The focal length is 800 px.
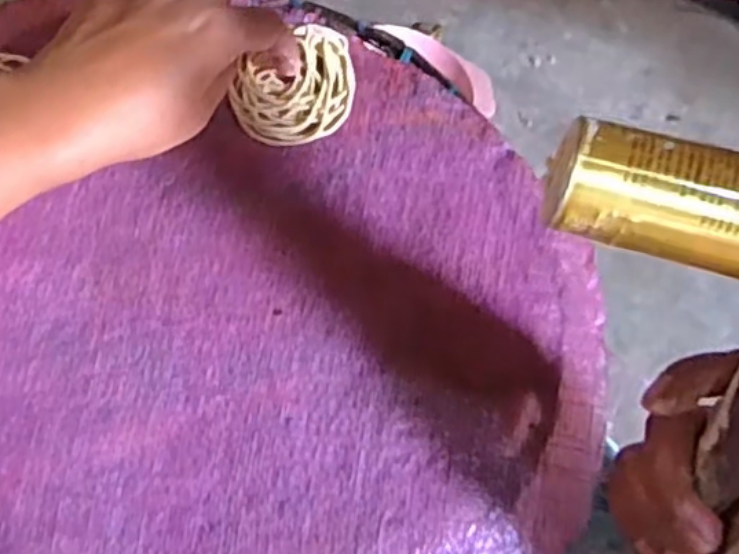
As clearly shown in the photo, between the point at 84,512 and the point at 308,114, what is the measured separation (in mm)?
228

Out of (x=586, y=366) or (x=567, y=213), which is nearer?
(x=567, y=213)

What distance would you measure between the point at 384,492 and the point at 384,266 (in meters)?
0.11

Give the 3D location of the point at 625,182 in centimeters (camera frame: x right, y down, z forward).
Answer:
(6.8, -2.6, 24.1)

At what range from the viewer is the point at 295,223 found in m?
0.41

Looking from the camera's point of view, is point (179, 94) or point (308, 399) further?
point (308, 399)

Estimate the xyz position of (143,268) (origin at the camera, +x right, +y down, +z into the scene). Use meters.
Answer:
(-0.113, -0.004, 0.386)

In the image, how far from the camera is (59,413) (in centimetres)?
35.4

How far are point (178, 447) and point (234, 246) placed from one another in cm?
10.3

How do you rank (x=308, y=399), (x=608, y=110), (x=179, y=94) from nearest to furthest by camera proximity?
1. (x=179, y=94)
2. (x=308, y=399)
3. (x=608, y=110)

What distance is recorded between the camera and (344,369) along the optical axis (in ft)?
1.28

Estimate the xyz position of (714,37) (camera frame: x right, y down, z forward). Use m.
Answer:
(0.350, -0.252, 0.932)

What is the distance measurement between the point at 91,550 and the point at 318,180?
0.692ft

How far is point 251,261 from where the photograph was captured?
39.7 centimetres

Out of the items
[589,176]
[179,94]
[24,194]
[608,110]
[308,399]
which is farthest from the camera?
[608,110]

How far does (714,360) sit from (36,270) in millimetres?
288

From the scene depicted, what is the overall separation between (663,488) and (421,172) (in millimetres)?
185

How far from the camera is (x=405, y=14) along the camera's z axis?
0.91m

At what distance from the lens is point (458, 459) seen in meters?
0.39

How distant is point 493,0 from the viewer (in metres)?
0.94

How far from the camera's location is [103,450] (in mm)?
355

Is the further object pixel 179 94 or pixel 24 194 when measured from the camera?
pixel 179 94

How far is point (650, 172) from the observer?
0.24 m
